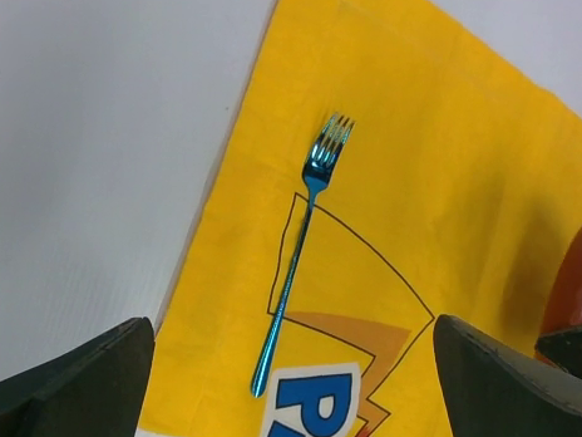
Moving straight along its axis, the tool tip reaches the level of the fork at (316, 173) after 20.7 cm.
Measured from the camera, the yellow cloth at (467, 180) is 43.3 cm away.
Relative to the gripper, the fork at (316, 173) is on the right.
